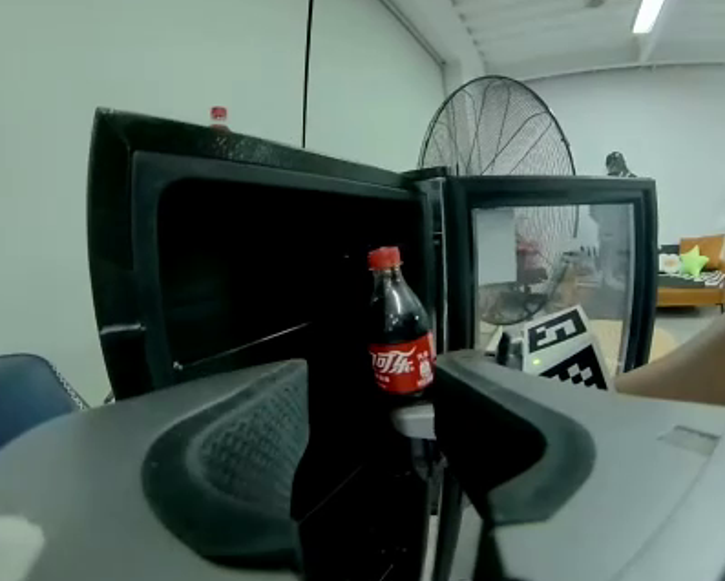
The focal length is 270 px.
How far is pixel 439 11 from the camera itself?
1.38 meters

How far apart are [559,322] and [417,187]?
0.23 meters

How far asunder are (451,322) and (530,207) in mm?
195

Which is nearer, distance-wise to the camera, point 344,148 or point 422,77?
point 344,148

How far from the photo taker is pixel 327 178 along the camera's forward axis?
0.21 meters

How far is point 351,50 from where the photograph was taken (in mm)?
1076

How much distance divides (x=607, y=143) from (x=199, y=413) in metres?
3.67

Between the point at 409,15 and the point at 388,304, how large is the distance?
2.28 meters

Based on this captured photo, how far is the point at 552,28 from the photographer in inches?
59.94

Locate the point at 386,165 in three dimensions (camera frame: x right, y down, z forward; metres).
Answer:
(0.134, -0.718, 1.466)

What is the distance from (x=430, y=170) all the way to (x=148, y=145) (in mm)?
309

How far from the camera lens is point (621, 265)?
1.153ft

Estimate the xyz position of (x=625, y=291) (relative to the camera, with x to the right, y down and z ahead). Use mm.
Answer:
(445, 26, 364)

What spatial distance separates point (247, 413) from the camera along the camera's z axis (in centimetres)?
9.0

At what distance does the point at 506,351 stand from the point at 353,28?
1659 mm

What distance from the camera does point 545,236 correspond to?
34.6 centimetres

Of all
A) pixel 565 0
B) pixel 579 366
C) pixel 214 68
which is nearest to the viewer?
pixel 579 366

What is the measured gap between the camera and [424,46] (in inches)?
65.49

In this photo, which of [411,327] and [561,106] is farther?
[561,106]

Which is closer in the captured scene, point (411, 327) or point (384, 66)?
point (411, 327)

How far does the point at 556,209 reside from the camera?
0.33 m

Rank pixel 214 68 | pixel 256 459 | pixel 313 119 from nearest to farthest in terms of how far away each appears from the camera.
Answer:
pixel 256 459
pixel 214 68
pixel 313 119

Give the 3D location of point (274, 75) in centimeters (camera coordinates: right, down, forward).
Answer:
(-34.6, -78.0, 80.3)
